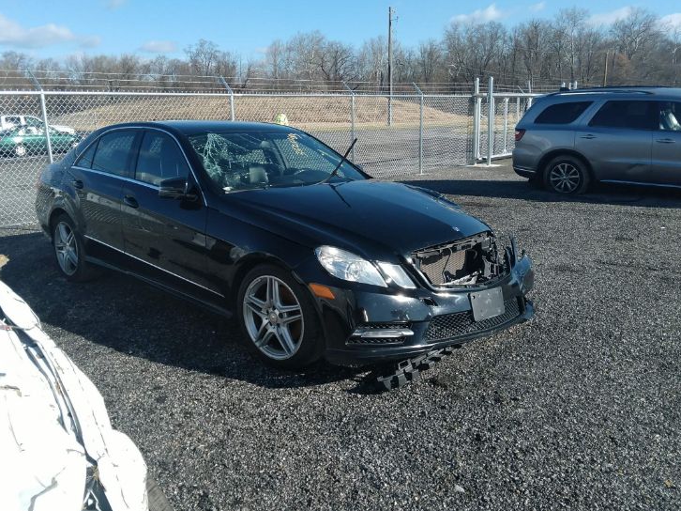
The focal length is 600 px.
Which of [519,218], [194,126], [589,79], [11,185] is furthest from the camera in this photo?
[589,79]

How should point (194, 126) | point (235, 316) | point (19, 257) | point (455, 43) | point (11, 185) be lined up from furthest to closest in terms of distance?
point (455, 43), point (11, 185), point (19, 257), point (194, 126), point (235, 316)

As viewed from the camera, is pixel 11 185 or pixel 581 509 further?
pixel 11 185

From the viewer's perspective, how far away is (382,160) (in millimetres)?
15749

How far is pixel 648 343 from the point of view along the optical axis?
4341 mm

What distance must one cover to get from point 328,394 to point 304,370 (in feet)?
0.97

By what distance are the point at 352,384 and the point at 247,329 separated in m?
0.79

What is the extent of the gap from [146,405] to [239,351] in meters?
0.85

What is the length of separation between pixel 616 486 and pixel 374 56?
5386 centimetres

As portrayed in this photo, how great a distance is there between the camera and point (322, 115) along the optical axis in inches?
629

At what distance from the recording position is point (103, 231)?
513cm

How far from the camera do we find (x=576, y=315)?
193 inches

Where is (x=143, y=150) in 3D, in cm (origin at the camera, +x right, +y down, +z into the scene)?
(-161, -86, 493)

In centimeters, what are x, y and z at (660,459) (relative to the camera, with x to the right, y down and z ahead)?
(156, 99, 295)

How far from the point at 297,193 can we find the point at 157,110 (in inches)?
428

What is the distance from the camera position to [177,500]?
265cm

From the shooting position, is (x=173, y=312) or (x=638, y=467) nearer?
(x=638, y=467)

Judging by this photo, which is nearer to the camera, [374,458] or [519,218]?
[374,458]

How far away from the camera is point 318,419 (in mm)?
3314

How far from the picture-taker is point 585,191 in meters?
10.5

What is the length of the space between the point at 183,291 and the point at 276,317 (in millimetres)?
976

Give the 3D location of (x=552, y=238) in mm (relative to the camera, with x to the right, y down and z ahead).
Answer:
(2632, -216, 7506)

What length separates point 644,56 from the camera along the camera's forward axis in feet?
199
